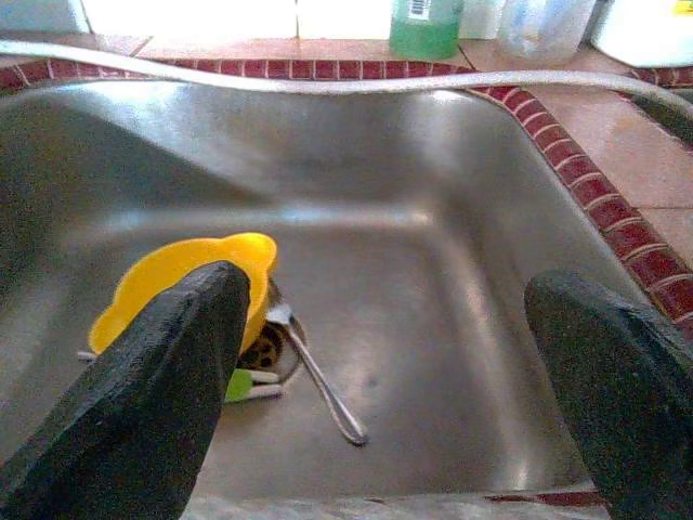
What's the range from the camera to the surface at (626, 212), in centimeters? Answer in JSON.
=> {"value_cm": 22.0}
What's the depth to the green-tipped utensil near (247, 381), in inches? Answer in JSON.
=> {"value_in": 12.3}
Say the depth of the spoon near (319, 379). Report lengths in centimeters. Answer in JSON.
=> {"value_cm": 32.4}
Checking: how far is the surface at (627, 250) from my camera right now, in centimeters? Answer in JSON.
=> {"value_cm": 20.8}
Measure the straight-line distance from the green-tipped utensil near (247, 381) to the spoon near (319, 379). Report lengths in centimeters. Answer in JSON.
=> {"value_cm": 5.3}
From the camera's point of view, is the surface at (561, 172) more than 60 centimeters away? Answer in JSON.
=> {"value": false}
